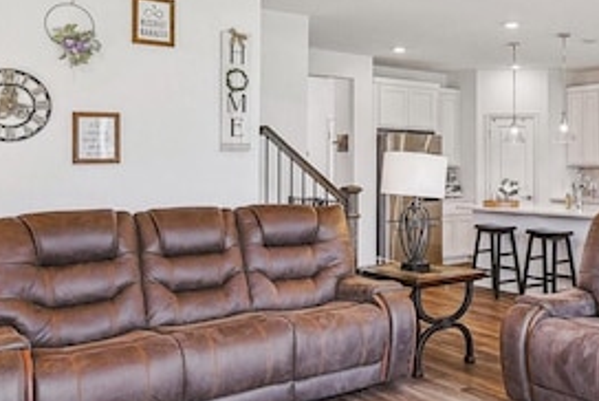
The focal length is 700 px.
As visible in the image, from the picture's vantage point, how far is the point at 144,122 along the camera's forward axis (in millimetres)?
4500

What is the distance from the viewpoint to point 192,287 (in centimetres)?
401

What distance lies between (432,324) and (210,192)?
1.68 m

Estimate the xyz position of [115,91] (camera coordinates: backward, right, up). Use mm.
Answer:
(-4411, -1056, 665)

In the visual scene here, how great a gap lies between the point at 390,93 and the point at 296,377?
5305 millimetres

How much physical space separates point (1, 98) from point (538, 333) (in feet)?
10.3

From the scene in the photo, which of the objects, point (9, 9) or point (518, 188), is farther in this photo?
point (518, 188)

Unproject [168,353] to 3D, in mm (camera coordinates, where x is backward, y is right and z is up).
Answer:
(-3405, -556, -677)

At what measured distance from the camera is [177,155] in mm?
4617

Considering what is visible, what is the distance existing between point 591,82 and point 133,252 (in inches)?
264

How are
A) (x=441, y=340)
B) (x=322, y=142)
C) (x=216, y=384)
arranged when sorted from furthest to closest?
(x=322, y=142), (x=441, y=340), (x=216, y=384)

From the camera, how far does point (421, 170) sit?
4.21 metres

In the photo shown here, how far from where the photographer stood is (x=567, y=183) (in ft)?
28.4

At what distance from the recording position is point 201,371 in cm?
345

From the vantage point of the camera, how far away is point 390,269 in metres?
4.66

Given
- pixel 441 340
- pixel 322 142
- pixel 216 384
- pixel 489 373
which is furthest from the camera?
pixel 322 142

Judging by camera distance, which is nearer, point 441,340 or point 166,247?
point 166,247

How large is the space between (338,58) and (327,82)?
294 millimetres

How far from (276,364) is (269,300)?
518mm

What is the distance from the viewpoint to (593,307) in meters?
3.68

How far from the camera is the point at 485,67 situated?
28.7 feet

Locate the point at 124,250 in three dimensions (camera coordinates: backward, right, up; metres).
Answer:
(-3.95, -0.88, -0.24)

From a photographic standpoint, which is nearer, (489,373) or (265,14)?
(489,373)
